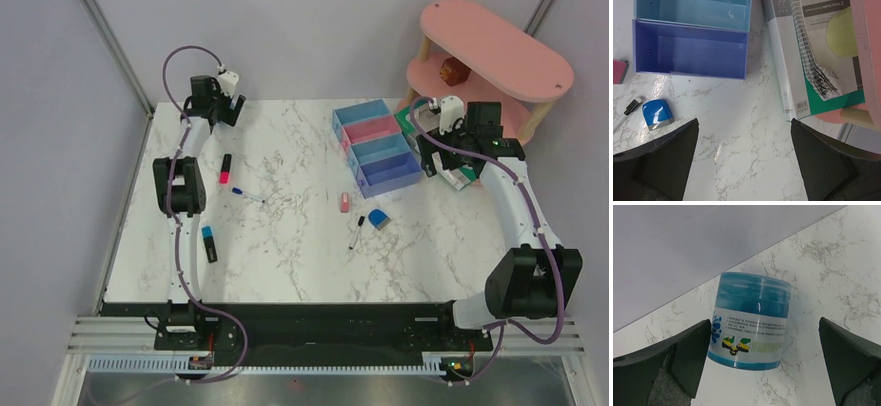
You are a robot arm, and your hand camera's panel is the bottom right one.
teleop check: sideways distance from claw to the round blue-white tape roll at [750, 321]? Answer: Left 1.0 cm.
